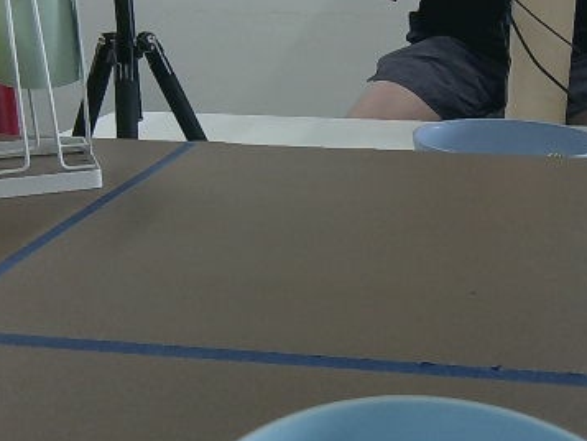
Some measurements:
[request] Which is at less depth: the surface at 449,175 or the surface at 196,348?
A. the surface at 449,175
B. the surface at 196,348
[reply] B
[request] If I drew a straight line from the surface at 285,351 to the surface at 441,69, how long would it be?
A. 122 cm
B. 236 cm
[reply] A
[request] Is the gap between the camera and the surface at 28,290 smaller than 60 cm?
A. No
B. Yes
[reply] B
